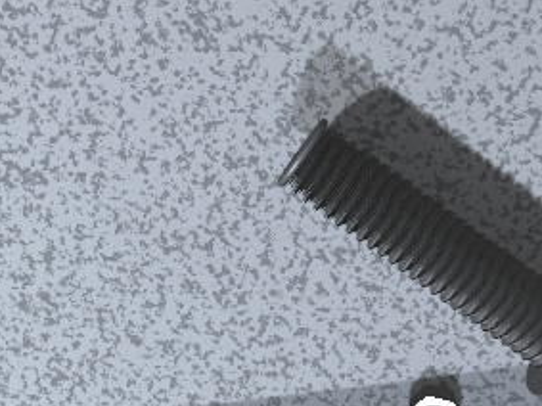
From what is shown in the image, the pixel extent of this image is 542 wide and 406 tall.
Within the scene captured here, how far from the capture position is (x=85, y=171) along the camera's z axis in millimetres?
245

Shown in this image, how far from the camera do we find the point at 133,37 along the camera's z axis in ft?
0.756

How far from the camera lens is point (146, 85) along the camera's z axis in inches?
9.21

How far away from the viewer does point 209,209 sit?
9.54 inches

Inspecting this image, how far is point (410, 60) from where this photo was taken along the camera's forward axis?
8.63 inches

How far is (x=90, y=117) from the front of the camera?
0.786ft

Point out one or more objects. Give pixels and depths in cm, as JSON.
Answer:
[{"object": "bolt", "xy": [487, 284], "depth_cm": 21.2}]
